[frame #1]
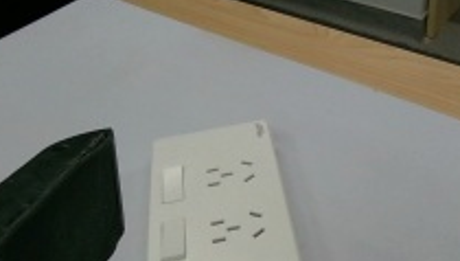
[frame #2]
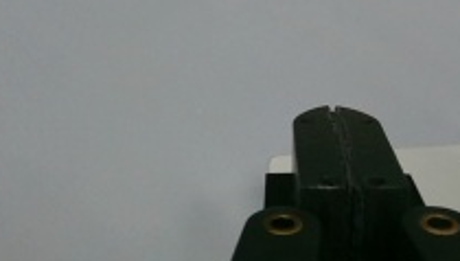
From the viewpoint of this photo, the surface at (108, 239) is 19.7 centimetres away.
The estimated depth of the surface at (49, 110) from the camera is 24.0 centimetres.
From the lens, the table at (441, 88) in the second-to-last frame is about 41.2 centimetres away.
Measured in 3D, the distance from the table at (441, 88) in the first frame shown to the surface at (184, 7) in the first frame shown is 33.4 centimetres.
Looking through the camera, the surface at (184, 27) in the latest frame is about 26.2 centimetres away.
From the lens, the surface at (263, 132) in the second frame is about 21.5 centimetres away.
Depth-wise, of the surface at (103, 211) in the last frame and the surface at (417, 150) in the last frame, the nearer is the surface at (417, 150) in the last frame.
